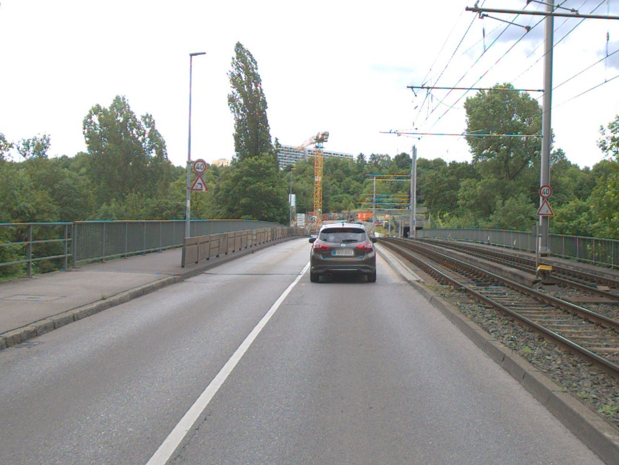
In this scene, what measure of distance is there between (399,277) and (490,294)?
470 centimetres

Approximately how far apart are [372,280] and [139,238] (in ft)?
36.2

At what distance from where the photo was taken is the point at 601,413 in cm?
602

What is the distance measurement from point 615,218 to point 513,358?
835 inches

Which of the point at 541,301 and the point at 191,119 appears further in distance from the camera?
the point at 191,119

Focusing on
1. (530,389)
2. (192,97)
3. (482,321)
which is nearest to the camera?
(530,389)

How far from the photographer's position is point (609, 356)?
33.2 feet

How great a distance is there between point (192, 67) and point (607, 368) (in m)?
29.8

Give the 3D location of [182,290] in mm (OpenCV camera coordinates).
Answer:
(-2946, 1261, 18325)

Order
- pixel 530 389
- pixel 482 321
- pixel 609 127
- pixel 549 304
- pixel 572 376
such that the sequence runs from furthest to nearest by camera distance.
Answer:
1. pixel 609 127
2. pixel 549 304
3. pixel 482 321
4. pixel 572 376
5. pixel 530 389

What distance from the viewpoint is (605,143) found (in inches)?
1125

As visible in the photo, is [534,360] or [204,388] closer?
[204,388]

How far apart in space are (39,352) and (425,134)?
27704 millimetres

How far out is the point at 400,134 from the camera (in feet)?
117

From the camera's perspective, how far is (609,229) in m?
28.2

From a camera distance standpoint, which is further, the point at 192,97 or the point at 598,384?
the point at 192,97

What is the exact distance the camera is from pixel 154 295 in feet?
55.4

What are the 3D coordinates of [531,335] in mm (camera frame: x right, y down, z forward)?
(3324, 1461, 11536)

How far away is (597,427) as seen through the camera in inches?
219

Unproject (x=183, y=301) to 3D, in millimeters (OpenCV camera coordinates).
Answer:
(-2516, 1311, 15847)

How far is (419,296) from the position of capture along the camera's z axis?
16.7 meters

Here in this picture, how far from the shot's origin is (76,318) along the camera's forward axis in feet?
41.8

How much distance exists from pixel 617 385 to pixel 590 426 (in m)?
2.39
